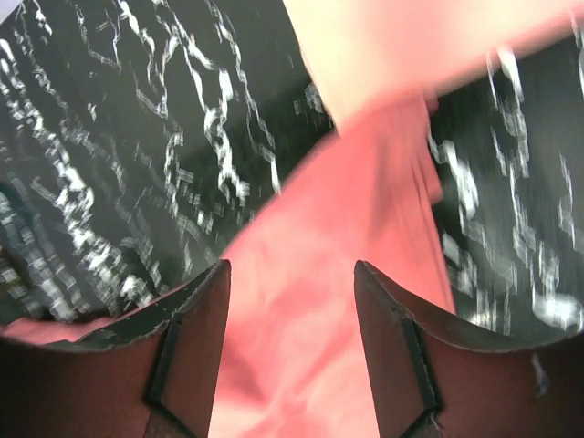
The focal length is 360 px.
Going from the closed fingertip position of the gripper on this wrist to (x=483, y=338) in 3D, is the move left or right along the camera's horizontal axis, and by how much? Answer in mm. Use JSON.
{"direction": "right", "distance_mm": 39}

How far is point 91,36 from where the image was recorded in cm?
35.2

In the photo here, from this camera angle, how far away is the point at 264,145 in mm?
322

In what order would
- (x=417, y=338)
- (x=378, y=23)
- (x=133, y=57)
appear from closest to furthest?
(x=417, y=338) → (x=378, y=23) → (x=133, y=57)

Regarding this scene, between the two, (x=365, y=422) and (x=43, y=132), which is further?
(x=43, y=132)

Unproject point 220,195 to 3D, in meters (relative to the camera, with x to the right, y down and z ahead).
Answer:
(-0.073, -0.027, 0.349)

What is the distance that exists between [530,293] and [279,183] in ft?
0.742

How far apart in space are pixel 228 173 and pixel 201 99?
72 mm

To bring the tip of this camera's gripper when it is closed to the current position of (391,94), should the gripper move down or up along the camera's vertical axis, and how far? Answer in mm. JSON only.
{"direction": "up", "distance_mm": 99}

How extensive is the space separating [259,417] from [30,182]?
0.381m

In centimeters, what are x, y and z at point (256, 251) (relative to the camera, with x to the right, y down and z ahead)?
(-3.4, 2.5, 30.9)

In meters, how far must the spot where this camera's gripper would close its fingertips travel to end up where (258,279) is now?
0.171

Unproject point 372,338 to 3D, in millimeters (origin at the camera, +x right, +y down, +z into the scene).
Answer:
(25, 38, 118)

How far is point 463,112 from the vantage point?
26.7cm

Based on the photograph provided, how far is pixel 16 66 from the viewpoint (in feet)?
1.282

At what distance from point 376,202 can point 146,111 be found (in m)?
0.245

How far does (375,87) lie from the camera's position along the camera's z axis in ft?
0.721

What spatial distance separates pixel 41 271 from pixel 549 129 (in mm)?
567

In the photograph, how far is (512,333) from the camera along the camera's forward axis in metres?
0.293

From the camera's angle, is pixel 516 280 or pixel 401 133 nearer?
pixel 401 133

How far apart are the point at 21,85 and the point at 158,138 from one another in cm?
18.7

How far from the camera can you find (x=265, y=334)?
0.323 m

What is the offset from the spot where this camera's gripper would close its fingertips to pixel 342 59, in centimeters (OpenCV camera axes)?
(3.1, -12.0, 7.1)

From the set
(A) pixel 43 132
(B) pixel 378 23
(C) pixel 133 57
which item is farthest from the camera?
(A) pixel 43 132

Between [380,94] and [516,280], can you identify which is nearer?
[380,94]

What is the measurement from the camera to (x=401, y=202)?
270mm

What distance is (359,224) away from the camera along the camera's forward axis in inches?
10.72
